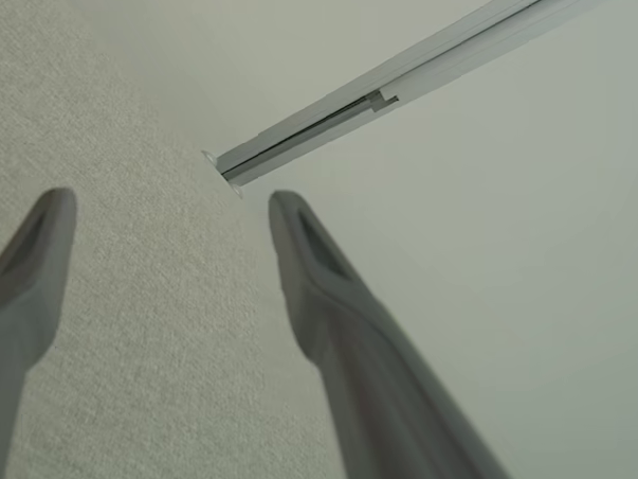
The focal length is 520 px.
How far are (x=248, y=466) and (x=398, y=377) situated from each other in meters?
0.248

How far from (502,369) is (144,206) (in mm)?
936

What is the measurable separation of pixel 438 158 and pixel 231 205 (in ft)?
1.455

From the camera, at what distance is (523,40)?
0.693 m

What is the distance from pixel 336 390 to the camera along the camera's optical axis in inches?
3.06

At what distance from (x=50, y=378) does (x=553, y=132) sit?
75.0cm

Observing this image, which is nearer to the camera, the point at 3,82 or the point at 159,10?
the point at 3,82

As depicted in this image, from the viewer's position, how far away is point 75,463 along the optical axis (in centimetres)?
19.1

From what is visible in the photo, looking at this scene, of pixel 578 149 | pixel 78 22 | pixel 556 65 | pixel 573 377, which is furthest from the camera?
pixel 573 377

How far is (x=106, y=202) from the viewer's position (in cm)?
26.6

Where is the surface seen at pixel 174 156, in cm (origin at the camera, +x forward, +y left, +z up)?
(37.2, 10.7, 6.1)

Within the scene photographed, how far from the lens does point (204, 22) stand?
2.074 ft

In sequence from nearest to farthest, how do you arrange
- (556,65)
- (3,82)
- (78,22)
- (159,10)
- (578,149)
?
1. (3,82)
2. (78,22)
3. (159,10)
4. (556,65)
5. (578,149)

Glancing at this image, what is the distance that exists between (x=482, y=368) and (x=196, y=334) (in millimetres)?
890

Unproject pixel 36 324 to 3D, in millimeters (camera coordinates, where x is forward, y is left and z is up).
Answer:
(76, 44, -14)

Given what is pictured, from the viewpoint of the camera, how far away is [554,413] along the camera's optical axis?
1.179 m

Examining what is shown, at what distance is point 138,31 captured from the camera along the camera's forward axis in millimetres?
628

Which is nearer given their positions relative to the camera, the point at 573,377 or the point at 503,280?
the point at 503,280

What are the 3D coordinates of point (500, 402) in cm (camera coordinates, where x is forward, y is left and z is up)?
(115.2, -34.0, -31.1)

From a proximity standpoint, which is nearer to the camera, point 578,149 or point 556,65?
point 556,65

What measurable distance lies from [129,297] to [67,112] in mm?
113

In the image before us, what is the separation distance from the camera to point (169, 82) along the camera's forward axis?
679mm

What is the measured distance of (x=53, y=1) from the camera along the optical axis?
1.024 ft
